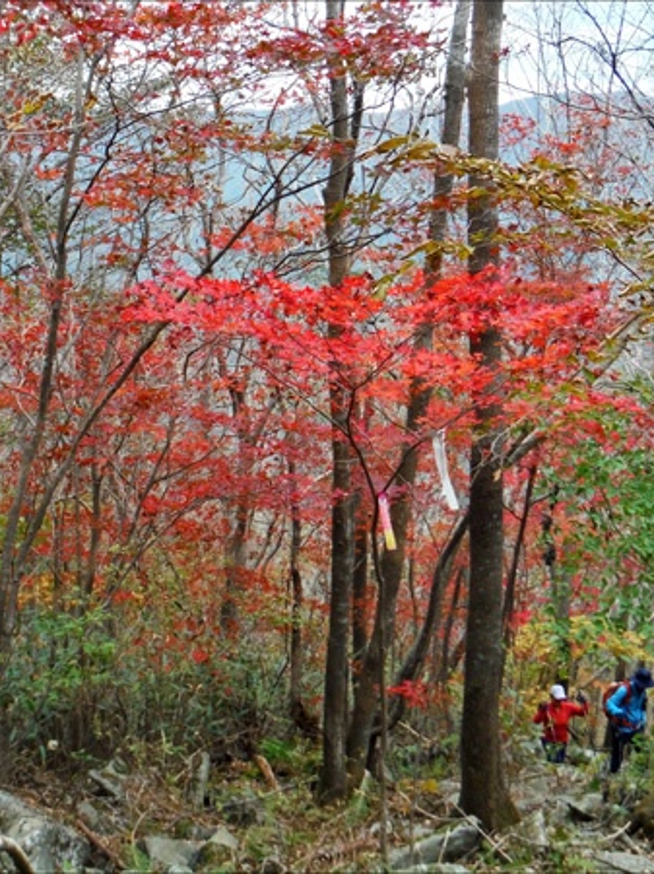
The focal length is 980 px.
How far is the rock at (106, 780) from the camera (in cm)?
831.2
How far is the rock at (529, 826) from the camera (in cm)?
705.5
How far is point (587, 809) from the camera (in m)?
8.547
